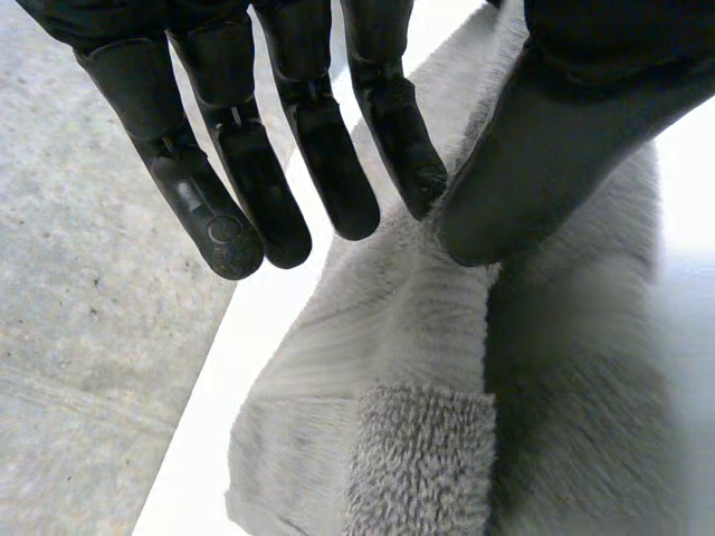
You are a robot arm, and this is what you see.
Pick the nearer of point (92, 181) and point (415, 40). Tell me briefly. Comparing point (92, 181) and point (415, 40), the smaller distance from the camera belongs to point (415, 40).
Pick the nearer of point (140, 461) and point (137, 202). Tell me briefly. Comparing point (140, 461) and point (137, 202), the smaller distance from the camera belongs to point (140, 461).
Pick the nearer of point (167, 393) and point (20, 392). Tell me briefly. Comparing point (167, 393) and point (20, 392), the smaller distance from the camera belongs to point (20, 392).
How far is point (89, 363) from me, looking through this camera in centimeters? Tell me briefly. Point (89, 363) is at a depth of 52.3 centimetres.
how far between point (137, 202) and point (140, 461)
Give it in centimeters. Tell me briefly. The 3D distance between point (137, 202) and point (140, 461) comes to 34.2 centimetres.
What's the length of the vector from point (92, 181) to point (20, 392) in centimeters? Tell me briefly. Between point (92, 181) and point (20, 392), the distance is 27.7 centimetres.
